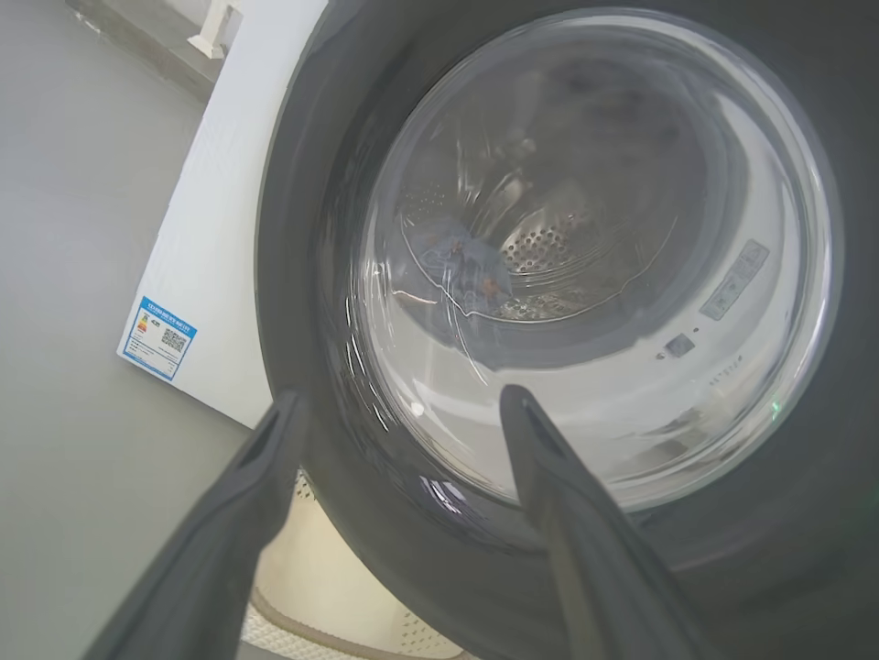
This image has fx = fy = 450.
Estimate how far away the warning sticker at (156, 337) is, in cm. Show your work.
True span ≈ 6.8 cm
Edges: (132, 324), (184, 353)
Apparent span = sqrt((184 - 132)^2 + (353 - 324)^2) = 60 px
Depth = focal length * true span / apparent span = 450 * 6.8 / 60 = 51.0 cm
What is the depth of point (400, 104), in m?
0.342
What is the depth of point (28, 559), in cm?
37.7
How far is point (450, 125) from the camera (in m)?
0.367
